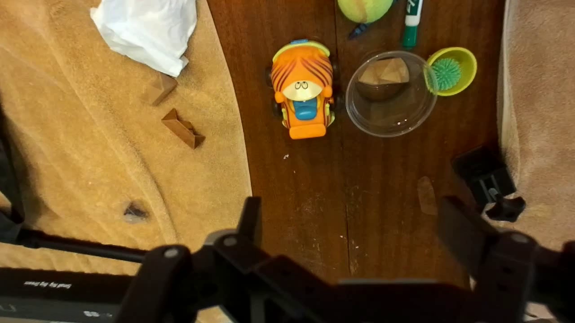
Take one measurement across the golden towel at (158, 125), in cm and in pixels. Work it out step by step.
Real size ≈ 37.0 cm
Edges: (7, 125), (242, 125)
Size in pixels = 242 - 7 = 235 px
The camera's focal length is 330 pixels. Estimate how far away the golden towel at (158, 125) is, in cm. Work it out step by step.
Distance from the camera = focal length * real size / size in pixels = 330 * 37.0 / 235 = 52.0 cm
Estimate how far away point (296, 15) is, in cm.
41.6
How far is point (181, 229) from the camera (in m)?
0.631
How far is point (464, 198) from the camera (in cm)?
53.4
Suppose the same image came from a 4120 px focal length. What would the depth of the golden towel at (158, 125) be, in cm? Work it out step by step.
Distance from the camera = focal length * real size / size in pixels = 4120 * 37.0 / 235 = 648.7 cm
